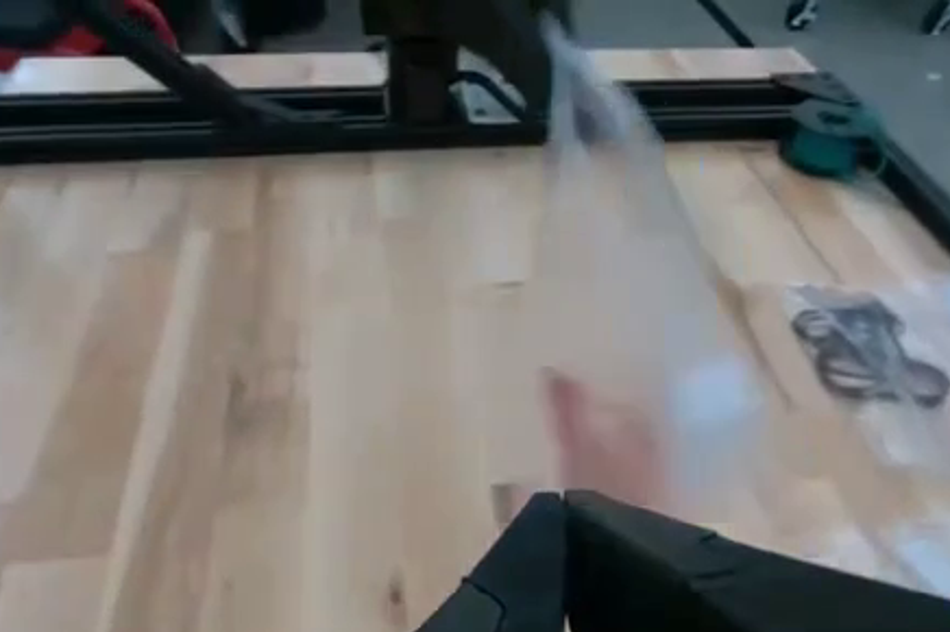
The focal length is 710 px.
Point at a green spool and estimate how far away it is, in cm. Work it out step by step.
Location: (835, 131)
Edge pixels: (817, 175), (843, 105)
Apparent size = √((843 − 817)² + (175 − 105)²) = 75 px
Real size ≈ 6.3 cm
Depth = focal length × real size / apparent size = 710 × 6.3 / 75 = 59.6 cm
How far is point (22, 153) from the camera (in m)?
0.520
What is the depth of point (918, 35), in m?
2.664
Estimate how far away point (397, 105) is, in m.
0.546
